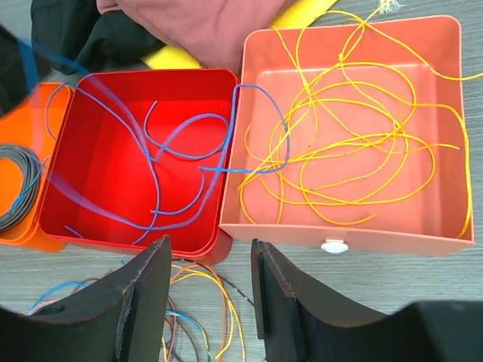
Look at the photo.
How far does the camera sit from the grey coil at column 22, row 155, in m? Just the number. 0.439
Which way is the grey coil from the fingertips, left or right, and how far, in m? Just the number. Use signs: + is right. -0.245
